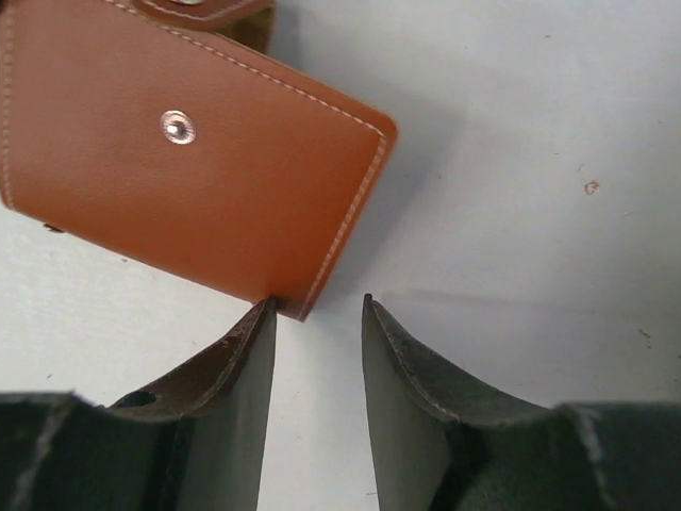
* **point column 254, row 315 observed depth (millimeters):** 123
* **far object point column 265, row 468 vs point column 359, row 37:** point column 265, row 468
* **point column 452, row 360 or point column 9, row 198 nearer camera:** point column 9, row 198
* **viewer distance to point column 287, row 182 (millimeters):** 121
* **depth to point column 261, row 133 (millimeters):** 115
